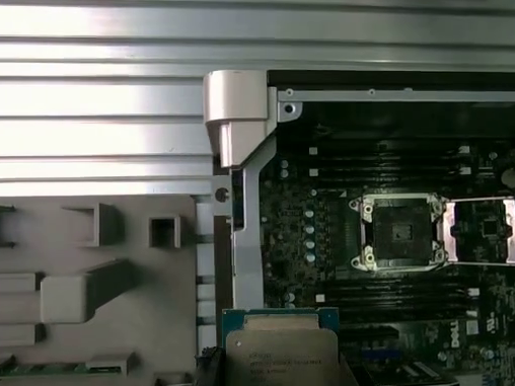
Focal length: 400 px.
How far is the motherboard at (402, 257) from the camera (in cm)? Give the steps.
True span ≈ 21.7 cm
Edges: (402, 141), (402, 381)
Span in pixels = 381 - 141 = 240 px
Distance = focal length · true span / span in pixels = 400 · 21.7 / 240 = 36.2 cm
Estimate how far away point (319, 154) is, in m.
0.384
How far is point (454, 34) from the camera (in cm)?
42.7
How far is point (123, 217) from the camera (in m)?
0.386
